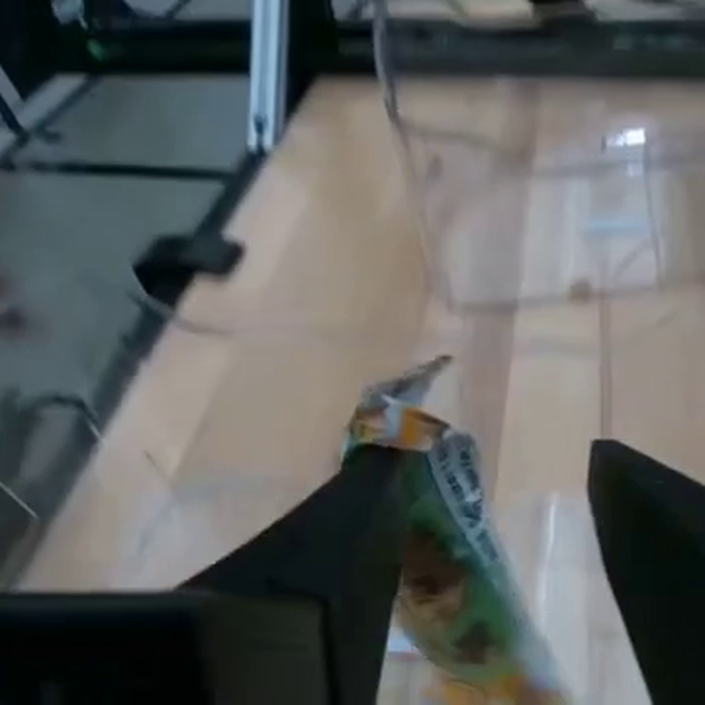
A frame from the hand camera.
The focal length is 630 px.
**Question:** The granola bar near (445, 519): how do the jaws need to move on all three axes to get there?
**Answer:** 0.009 meters to the left / 0.005 meters down / 0.010 meters back

